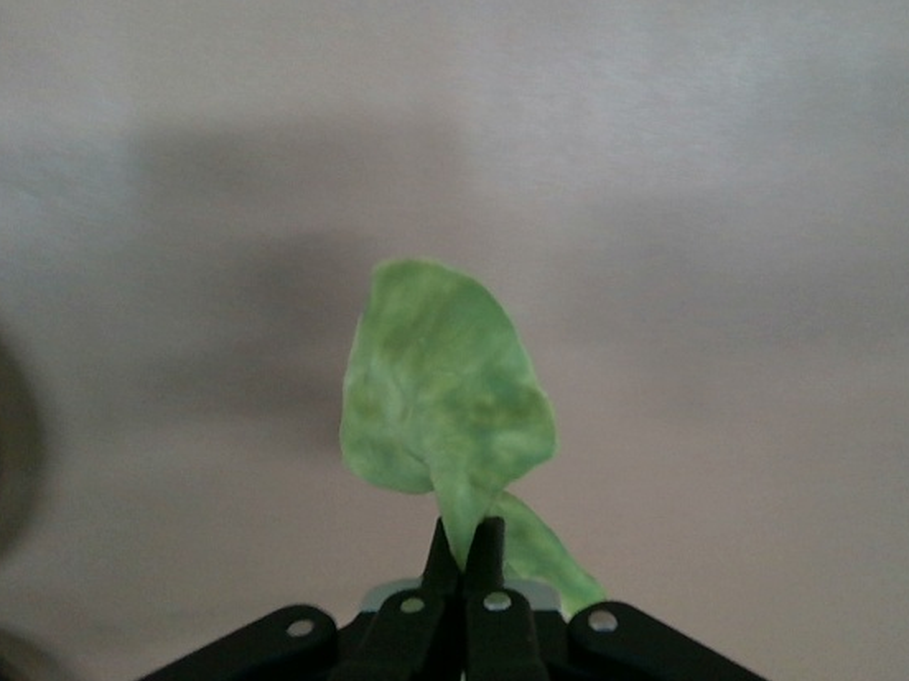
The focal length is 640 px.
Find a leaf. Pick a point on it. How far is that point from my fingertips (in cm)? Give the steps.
Where the fingertips would meet: pixel (470, 546), depth ≈ 16.4 cm
Leaf: pixel (448, 412), depth ≈ 15.0 cm
Forward = object depth - fingertip depth = 15.0 - 16.4 = -1.4 cm
Right of the fingertips ≈ -0.4 cm
Down from the fingertips ≈ -3.7 cm
Total distance = √(forward² + right² + down²) = √((-1.4)² + (-0.4)² + (-3.7)²) = 4.0 cm
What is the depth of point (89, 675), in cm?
34.8
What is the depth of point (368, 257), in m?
0.303
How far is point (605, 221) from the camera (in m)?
0.310
